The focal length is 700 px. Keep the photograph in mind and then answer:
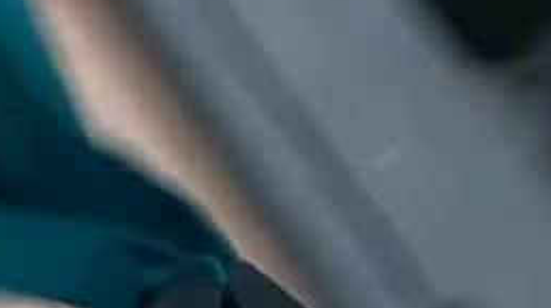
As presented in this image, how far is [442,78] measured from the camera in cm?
260.6

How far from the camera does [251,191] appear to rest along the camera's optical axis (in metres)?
0.409

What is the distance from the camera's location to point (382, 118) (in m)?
2.199

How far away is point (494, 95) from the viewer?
2823mm

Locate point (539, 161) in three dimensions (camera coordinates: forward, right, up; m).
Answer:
(2.765, 0.955, -0.031)

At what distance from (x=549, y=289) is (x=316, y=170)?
38.48 inches

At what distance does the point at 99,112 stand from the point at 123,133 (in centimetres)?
1.7

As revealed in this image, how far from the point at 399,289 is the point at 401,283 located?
0.027 metres

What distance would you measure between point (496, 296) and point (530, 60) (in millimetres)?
1183

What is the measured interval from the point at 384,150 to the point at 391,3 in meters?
0.751

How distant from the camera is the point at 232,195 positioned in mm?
395

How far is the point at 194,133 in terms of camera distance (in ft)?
1.302

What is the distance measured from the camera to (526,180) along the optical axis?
2614mm

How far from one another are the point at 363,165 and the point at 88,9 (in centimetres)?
165.5

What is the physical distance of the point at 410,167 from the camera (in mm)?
2161

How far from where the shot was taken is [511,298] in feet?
7.143

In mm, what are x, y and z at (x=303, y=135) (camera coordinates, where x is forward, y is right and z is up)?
(1888, 66, 47)

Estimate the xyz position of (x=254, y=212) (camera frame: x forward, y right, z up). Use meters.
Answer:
(0.403, -0.014, -0.034)
